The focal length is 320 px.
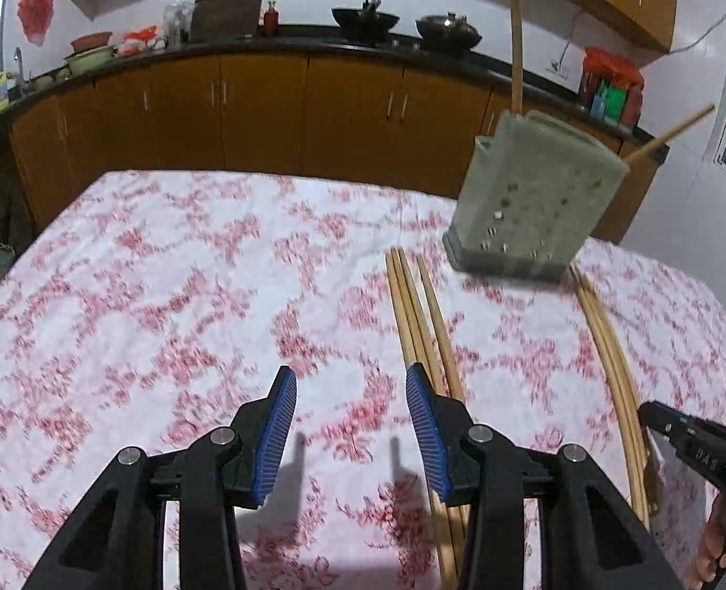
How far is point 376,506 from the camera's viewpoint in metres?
0.138

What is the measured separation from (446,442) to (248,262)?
21.3 cm

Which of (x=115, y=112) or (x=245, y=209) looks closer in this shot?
(x=245, y=209)

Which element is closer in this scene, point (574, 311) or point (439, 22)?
point (574, 311)

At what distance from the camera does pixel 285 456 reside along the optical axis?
0.150m

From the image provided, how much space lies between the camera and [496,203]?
0.754ft

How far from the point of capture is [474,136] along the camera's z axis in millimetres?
1249

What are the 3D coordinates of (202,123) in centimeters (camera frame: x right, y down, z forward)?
(-72.7, -78.1, 120.2)

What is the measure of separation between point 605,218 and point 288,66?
5.989 ft

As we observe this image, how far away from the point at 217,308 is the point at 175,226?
12.0 cm

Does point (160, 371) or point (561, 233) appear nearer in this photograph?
point (160, 371)

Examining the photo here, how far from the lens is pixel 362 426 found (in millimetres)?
169

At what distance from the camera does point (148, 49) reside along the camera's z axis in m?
1.184

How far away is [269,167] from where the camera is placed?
1378mm

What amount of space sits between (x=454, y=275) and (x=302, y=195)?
0.582 ft

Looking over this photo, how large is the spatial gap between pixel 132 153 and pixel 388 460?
6.014 feet

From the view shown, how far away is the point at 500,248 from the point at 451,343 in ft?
0.340

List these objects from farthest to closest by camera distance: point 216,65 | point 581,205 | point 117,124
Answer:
point 117,124, point 216,65, point 581,205

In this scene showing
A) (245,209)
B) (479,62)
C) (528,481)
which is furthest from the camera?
(479,62)

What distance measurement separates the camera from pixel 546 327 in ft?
0.814

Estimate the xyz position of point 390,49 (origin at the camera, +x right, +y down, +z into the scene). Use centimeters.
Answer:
(12.5, -101.3, 105.8)

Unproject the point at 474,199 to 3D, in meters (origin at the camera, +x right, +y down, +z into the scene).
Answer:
(0.091, -0.077, 0.246)

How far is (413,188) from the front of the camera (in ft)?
4.766
